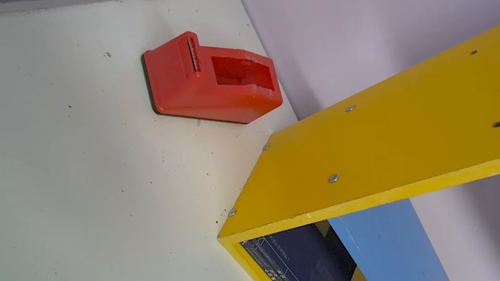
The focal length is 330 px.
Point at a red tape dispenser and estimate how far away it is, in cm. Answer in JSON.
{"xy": [203, 82], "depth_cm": 32.2}
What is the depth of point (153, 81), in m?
0.34
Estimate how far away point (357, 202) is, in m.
0.27
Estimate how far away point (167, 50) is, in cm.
32.5
